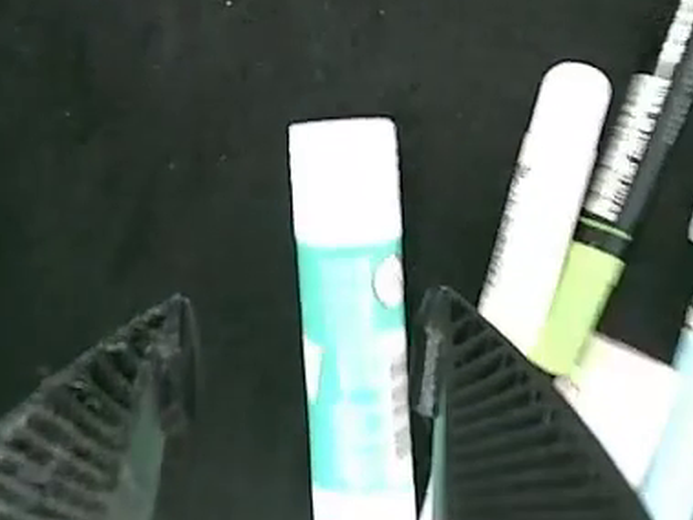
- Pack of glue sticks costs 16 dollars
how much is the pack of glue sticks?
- The pack of glue sticks costs 16 dollars.
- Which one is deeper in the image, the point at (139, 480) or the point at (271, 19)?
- the point at (271, 19)
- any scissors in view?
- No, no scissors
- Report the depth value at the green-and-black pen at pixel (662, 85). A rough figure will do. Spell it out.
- sixteen centimetres
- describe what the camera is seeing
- A teal and white tube like a glue stick lies between two dark ridged gripper fingers, with several pens and markers off to the right on a dark surface.
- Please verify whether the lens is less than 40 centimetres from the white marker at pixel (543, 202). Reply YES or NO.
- YES
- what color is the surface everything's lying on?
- Black
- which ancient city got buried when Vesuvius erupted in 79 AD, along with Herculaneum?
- Pompeii was buried in that eruption.
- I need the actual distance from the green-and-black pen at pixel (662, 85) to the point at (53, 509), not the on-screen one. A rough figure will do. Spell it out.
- thirteen centimetres
